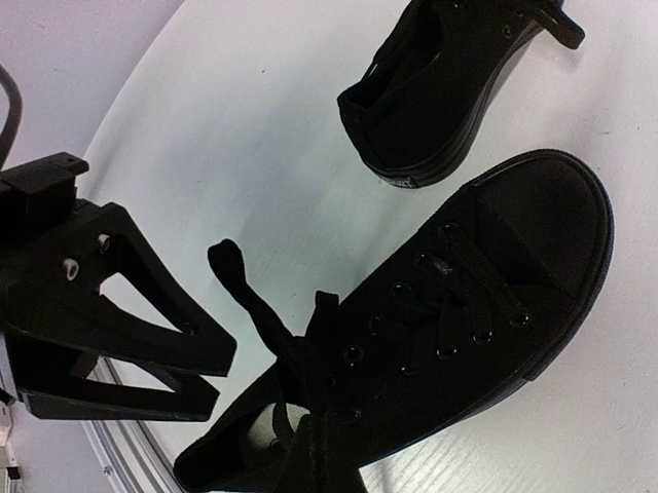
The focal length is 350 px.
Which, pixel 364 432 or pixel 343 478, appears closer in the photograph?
pixel 343 478

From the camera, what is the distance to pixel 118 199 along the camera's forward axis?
1.242 ft

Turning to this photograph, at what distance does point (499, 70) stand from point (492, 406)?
18.3 cm

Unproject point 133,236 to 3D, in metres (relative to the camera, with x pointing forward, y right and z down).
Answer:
(0.123, -0.072, -0.004)

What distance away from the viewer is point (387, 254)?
0.658 ft

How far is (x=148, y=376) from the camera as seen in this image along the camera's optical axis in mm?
281

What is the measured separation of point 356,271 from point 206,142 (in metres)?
0.201

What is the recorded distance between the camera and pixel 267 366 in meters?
0.222

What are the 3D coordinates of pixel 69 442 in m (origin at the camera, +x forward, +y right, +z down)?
(0.327, -0.323, 0.250)

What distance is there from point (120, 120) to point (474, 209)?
0.501 metres

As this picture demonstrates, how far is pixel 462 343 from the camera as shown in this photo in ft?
0.434

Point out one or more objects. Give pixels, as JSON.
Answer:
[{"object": "lace", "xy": [251, 298]}]

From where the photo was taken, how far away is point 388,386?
0.133 m

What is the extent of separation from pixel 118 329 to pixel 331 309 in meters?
0.093

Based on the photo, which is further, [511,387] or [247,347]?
[247,347]

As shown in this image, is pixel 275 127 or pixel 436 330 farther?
pixel 275 127

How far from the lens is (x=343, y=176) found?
227 millimetres

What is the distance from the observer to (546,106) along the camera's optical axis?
0.169 m
